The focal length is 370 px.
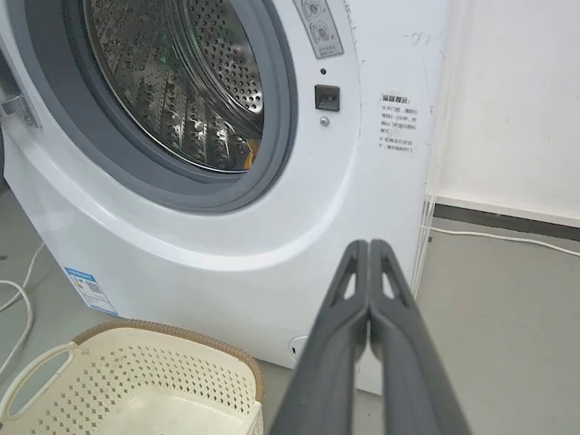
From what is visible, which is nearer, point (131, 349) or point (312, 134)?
point (312, 134)

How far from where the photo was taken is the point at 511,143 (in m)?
0.742

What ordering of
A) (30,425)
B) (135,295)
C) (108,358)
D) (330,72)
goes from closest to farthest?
(330,72), (30,425), (108,358), (135,295)

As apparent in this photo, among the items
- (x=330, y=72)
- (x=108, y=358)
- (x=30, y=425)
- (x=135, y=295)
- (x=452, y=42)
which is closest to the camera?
(x=452, y=42)

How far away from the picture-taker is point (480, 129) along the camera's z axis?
29.94 inches

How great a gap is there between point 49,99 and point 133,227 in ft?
0.610

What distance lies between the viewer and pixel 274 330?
1.825 ft

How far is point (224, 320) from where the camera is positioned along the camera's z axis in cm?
59.9

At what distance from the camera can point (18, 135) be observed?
0.582 metres

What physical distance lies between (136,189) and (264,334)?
0.907 ft

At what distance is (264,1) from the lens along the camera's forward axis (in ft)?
1.110

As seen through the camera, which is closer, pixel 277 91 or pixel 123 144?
pixel 277 91

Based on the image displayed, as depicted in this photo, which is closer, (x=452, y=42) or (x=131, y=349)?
(x=452, y=42)

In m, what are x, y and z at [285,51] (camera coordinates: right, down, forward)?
(-0.001, -0.149, 0.353)

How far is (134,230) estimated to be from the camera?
0.594 metres

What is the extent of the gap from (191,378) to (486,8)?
832 millimetres

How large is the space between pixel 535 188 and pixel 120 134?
2.681ft

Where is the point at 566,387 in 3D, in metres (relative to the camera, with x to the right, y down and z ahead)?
(0.482, 0.295, 0.526)

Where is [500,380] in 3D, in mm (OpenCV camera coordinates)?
(370, 287, 561)

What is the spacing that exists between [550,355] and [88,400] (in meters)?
0.790

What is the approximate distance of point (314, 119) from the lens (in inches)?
14.57

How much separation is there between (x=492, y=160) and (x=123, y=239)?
746 millimetres

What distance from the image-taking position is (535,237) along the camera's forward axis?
809 mm
